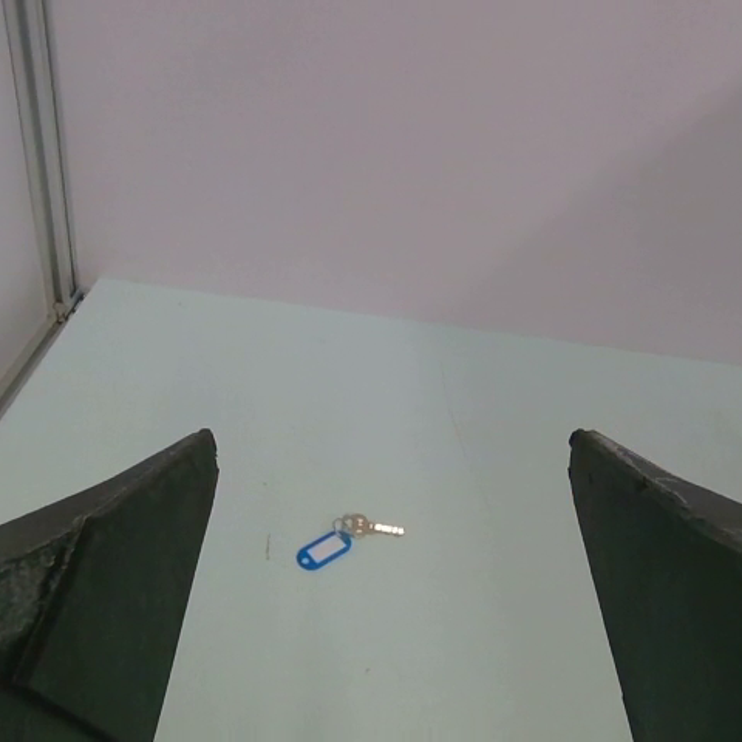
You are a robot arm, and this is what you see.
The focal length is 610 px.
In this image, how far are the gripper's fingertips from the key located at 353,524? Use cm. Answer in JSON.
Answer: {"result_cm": 38.2}
